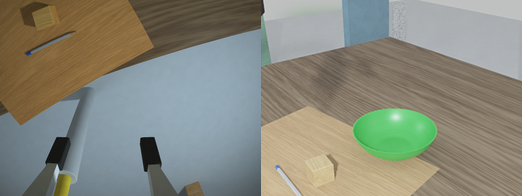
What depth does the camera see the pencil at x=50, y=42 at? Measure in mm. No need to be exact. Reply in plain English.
The range from the camera to the pencil at x=50, y=42 is 356 millimeters.
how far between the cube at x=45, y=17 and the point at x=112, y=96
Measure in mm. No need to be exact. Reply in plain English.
Measured in 3D, the distance from the cube at x=45, y=17 to the point at x=112, y=96 is 944 millimeters.
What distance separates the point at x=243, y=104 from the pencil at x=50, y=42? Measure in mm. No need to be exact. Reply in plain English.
The real-world distance between the point at x=243, y=104 and the pencil at x=50, y=42 is approximately 1605 millimeters.
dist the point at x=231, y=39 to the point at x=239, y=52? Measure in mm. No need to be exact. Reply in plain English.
The estimated distance from the point at x=239, y=52 to the point at x=231, y=39 is 130 millimeters.
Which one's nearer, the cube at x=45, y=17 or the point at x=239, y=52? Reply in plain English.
Measured from the camera, the closer of the cube at x=45, y=17 and the point at x=239, y=52 is the cube at x=45, y=17.
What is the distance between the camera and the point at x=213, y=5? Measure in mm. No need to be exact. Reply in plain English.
Along the camera's viewing axis, the point at x=213, y=5 is 351 millimeters out.
